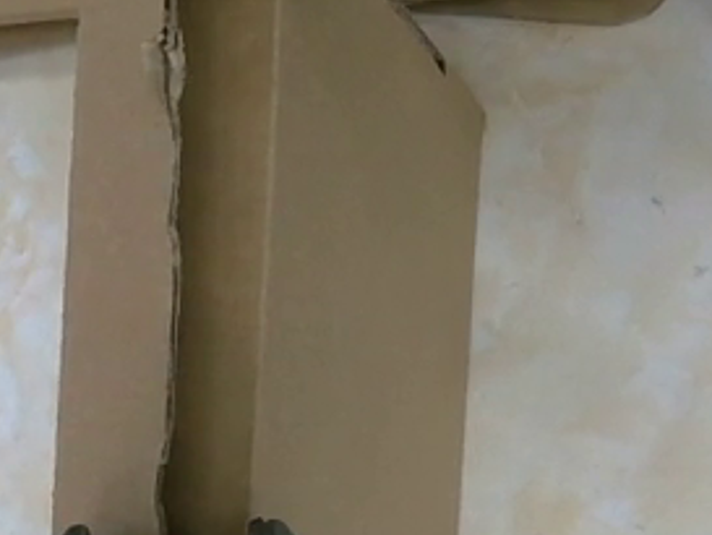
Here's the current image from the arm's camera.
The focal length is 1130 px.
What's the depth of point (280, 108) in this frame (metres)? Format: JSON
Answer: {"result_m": 0.16}
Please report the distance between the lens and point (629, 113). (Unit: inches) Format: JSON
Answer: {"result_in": 11}
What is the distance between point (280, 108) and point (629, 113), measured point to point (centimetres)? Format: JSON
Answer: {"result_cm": 14}
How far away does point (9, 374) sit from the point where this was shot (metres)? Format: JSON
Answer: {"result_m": 0.31}
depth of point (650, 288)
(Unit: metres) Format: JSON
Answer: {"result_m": 0.27}
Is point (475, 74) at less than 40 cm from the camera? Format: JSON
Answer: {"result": true}
